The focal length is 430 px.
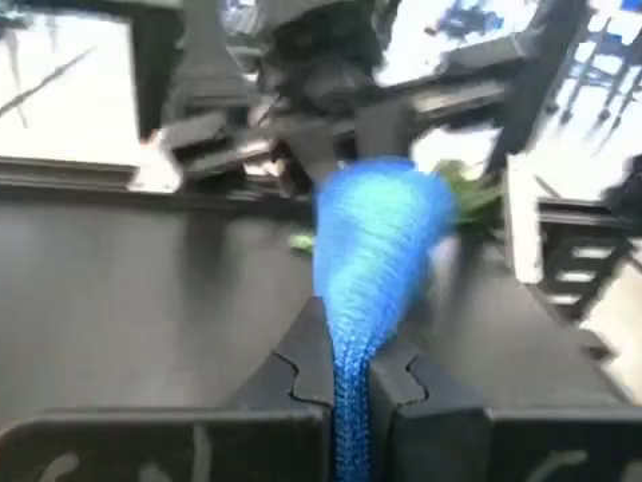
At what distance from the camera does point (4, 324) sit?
0.32 meters

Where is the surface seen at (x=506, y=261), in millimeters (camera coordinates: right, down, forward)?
(211, 24, 507)

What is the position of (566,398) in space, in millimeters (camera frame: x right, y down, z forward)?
(195, 125, 353)

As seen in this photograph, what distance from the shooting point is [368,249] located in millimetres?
97

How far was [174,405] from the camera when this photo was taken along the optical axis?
0.948 ft

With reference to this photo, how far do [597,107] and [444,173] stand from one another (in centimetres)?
295.7

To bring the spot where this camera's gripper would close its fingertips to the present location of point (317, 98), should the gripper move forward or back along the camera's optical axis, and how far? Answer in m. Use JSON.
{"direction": "forward", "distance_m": 0.101}

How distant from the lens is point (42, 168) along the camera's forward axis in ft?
1.63

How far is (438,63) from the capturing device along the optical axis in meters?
0.21

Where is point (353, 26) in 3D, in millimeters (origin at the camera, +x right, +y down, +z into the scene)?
(15, -99, 200)

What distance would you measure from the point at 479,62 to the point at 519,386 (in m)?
0.26

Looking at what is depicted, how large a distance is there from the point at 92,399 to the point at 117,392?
15 millimetres

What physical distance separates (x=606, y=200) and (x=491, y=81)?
559mm

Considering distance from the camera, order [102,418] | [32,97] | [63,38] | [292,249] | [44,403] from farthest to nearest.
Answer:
[63,38], [32,97], [292,249], [44,403], [102,418]

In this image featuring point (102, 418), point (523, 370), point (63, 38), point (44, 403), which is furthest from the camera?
point (63, 38)

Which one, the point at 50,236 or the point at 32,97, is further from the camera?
the point at 32,97

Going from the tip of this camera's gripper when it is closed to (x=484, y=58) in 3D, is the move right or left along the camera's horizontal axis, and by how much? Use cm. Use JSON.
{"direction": "right", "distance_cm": 7.2}

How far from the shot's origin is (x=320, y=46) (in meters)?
0.21

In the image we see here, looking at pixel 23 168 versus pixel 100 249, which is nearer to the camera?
pixel 100 249

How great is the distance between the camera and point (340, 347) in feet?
0.27

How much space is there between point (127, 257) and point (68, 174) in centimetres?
17.6

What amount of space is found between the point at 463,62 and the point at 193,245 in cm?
31.5

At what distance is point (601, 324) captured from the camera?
65.71 inches

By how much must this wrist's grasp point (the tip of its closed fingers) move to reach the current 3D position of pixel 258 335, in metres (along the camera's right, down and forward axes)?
(-0.055, 0.057, 0.243)

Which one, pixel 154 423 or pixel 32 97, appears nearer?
pixel 154 423

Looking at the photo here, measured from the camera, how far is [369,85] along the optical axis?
0.21m

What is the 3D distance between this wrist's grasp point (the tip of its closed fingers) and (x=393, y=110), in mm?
128
